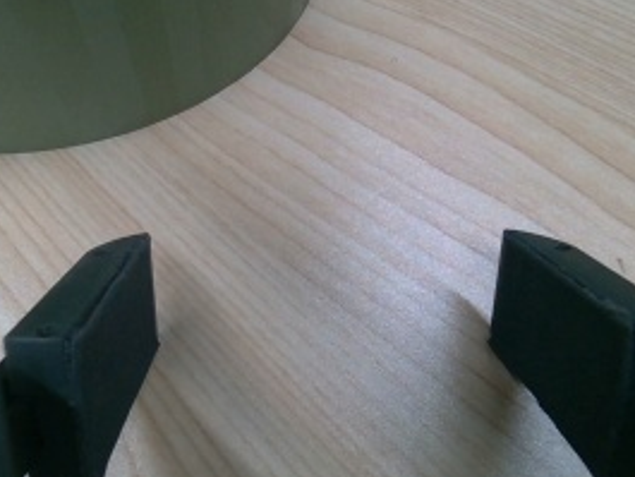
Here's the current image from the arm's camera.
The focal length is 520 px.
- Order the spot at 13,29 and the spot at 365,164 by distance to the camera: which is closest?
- It's the spot at 13,29.
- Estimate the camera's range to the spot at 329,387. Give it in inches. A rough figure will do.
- About 4 in from the camera.
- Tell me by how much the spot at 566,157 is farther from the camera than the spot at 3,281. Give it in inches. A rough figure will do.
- Something like 1 in.
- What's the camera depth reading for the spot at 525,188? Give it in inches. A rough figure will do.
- That's 5 in.
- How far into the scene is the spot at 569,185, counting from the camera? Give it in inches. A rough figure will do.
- Somewhere near 5 in.
